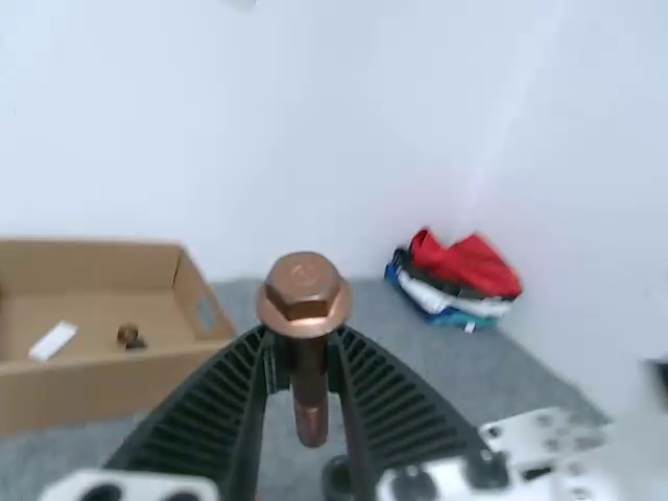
the surface at (192, 147) distance to camera ... 21 inches
real distance the surface at (514, 365) to the surface at (362, 384) ... 26 inches
range the surface at (152, 74) to the surface at (236, 228) ... 8 inches
the surface at (514, 365) depth (from camera) ... 28 inches
distance camera to the surface at (236, 228) ... 24 inches
